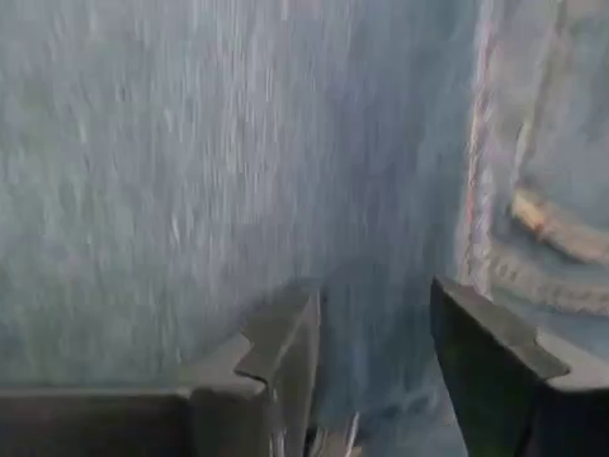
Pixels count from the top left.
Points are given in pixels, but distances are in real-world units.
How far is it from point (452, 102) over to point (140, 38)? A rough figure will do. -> 0.09 metres
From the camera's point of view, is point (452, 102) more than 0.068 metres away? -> Yes
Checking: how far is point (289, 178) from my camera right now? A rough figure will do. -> 0.12 metres
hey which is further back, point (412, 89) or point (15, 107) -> Point (412, 89)
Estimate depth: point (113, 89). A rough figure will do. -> 0.11 metres
